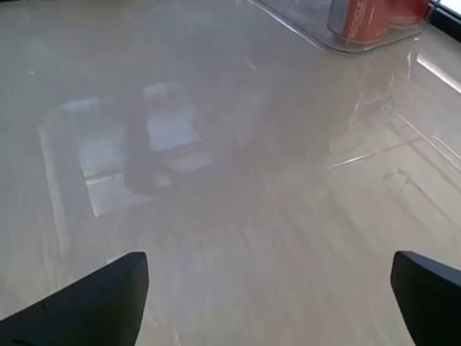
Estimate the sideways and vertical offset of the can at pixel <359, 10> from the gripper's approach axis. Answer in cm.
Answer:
The gripper should go 11.3 centimeters to the right and 10.0 centimeters up.
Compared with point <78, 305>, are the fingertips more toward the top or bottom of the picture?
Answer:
The fingertips are nearer the top of the picture than point <78, 305>.
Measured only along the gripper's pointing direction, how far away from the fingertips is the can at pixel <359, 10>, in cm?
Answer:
About 34.2 centimeters along the axis.
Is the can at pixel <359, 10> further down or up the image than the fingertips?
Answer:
In the image, the can at pixel <359, 10> appears further up.
